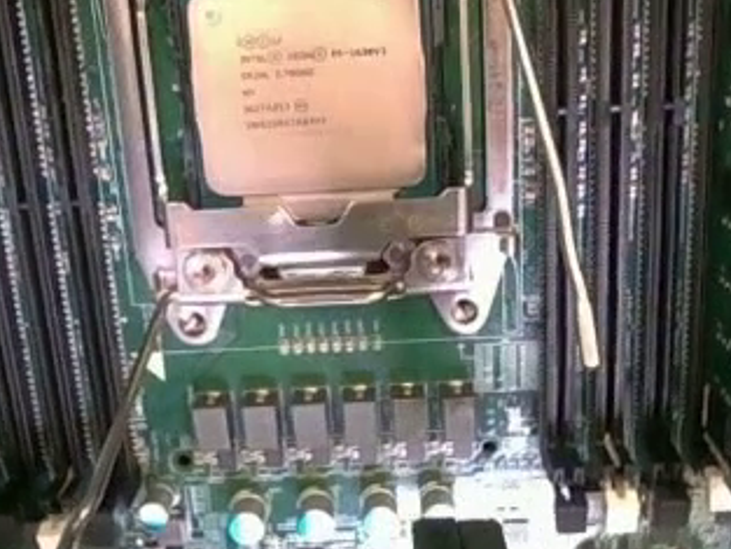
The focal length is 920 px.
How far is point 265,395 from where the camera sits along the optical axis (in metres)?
0.196

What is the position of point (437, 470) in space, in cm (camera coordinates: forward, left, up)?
(20.3, -1.6, -4.3)

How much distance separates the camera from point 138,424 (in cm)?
20.2

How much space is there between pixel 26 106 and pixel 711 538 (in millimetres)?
174

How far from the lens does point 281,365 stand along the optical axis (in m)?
0.196

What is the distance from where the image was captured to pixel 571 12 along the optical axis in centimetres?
16.8

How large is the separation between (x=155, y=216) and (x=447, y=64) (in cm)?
6.5

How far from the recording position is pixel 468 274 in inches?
7.28

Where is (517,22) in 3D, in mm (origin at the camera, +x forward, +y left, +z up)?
(172, -29, 48)

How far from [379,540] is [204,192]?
8.5 centimetres

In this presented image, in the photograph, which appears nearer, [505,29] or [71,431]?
[505,29]

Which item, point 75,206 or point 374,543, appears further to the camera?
point 374,543

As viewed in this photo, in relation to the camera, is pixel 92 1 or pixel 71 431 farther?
pixel 71 431

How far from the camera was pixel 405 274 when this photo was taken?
18.4cm

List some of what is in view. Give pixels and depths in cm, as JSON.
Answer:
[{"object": "cpu", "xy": [307, 85], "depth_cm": 17.0}, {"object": "green motherboard", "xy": [344, 442], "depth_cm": 20.0}]

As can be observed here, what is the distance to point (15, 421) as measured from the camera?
7.82 inches

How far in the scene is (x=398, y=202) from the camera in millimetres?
177

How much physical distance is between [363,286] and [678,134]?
0.069 meters
